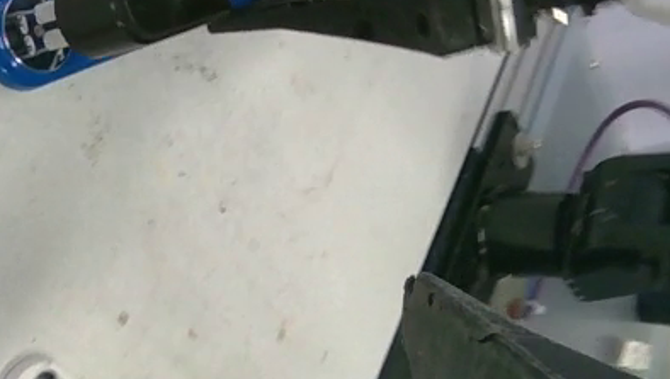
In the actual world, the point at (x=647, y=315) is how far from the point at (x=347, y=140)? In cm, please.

59.7

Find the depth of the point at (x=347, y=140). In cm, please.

44.3

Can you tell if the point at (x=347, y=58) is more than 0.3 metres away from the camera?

Yes.

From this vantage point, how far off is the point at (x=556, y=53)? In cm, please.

71.0

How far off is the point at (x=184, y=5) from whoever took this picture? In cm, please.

23.6

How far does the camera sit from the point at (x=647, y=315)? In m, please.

0.901

